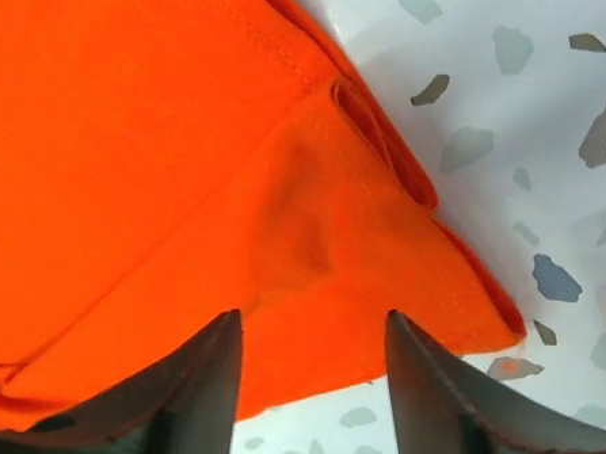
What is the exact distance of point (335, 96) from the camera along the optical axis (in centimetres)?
17.3

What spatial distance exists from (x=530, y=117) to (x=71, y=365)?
289 millimetres

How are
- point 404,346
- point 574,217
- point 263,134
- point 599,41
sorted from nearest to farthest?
point 404,346
point 599,41
point 574,217
point 263,134

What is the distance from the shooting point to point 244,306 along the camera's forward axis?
0.776 ft

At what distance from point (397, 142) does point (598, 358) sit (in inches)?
4.23

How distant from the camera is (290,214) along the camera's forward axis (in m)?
0.201

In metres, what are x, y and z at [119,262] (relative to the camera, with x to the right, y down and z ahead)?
(-0.089, 0.017, 0.260)

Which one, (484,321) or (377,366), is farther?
(377,366)

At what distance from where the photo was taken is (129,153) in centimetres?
22.4

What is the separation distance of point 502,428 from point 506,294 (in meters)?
0.133

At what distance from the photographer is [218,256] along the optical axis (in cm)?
22.8

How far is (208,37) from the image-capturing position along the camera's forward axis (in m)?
0.187

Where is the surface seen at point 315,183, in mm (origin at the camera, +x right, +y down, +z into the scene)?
(4, -15, 191)

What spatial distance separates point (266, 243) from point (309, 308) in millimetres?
36

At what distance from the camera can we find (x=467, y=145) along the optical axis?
0.173m

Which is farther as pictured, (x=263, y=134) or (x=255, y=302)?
(x=255, y=302)

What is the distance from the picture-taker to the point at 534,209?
17.3cm

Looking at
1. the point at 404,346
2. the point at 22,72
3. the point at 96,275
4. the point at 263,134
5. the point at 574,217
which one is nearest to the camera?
the point at 404,346

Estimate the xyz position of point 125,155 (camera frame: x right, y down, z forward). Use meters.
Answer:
(-0.074, -0.030, 0.225)

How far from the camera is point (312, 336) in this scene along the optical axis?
0.232 meters

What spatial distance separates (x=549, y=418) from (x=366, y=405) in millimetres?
181

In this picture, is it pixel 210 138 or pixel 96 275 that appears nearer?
pixel 210 138

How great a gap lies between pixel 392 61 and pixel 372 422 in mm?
164
